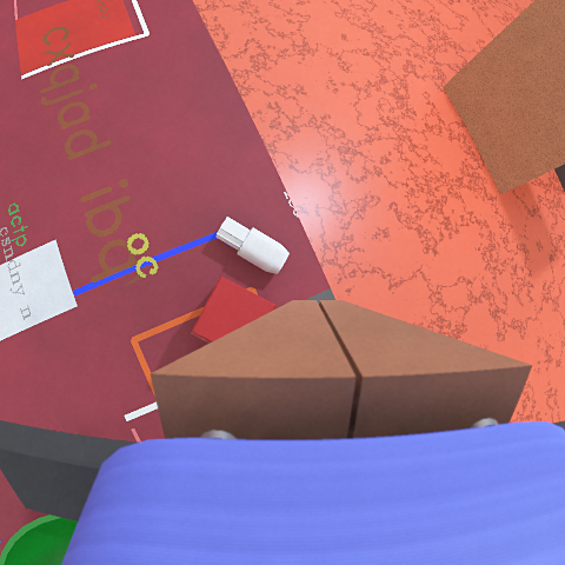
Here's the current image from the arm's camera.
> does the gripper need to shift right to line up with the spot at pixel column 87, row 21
no
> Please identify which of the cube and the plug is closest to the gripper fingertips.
the cube
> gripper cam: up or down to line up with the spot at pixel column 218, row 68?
up
